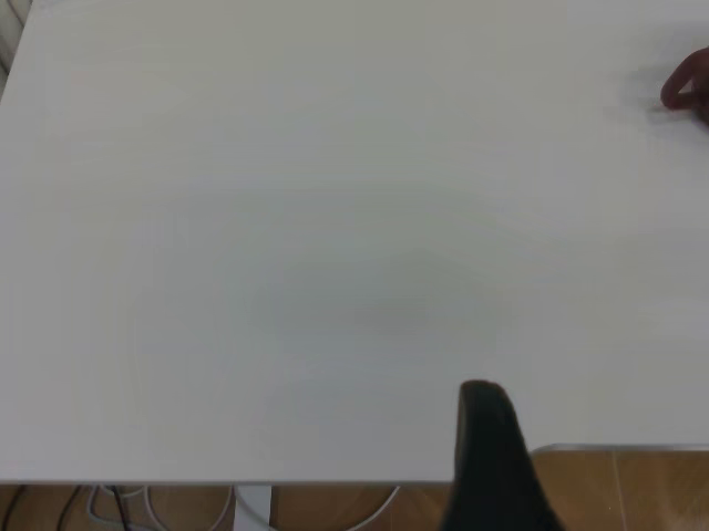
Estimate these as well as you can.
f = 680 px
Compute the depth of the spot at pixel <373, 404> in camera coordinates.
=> Approximately 0.473 m.
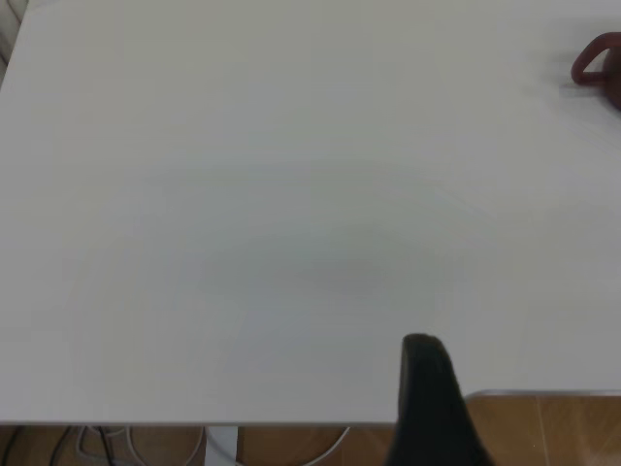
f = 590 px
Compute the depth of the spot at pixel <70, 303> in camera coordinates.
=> Approximately 0.495 m.
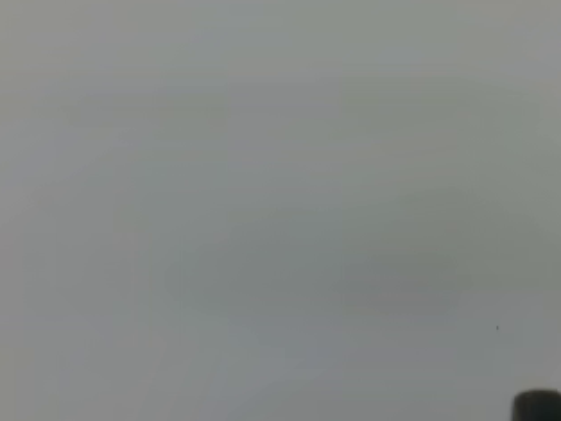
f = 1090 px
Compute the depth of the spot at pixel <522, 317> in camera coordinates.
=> Approximately 0.489 m.
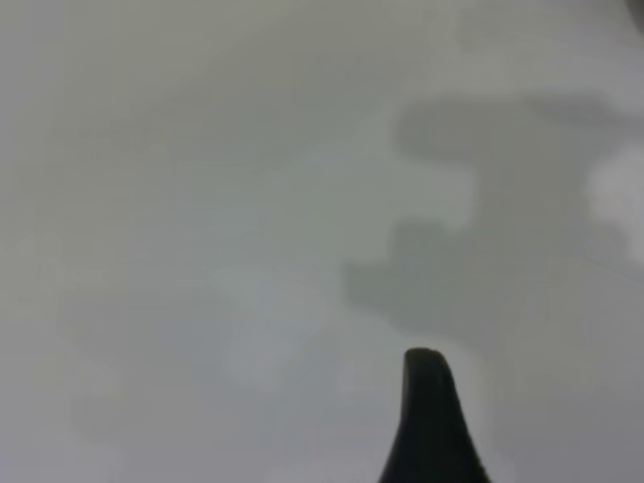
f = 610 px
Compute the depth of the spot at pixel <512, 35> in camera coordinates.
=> Approximately 0.294 m.
